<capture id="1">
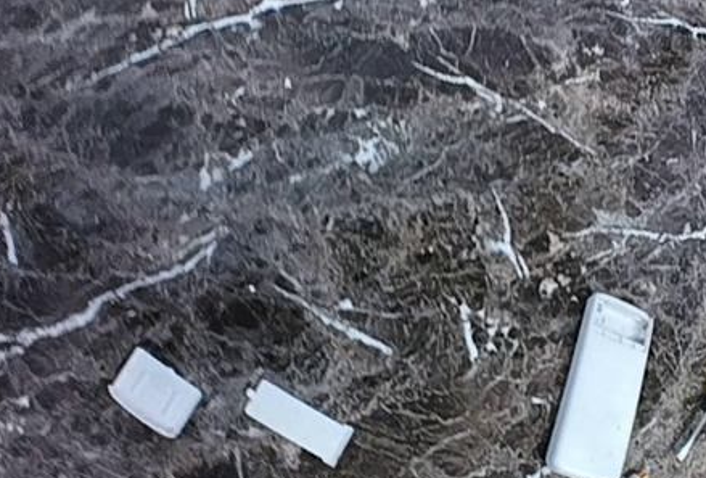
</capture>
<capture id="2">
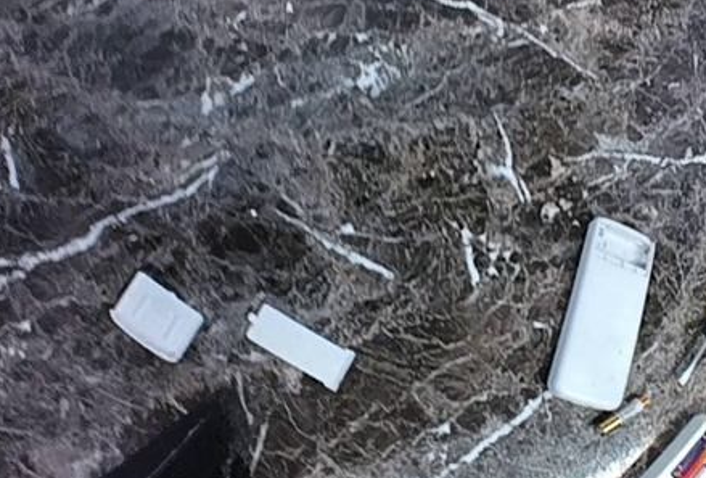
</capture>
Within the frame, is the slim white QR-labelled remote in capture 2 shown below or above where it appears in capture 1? Above
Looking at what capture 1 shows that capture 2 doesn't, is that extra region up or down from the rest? Up
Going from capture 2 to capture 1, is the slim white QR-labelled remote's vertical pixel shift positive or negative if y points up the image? Negative
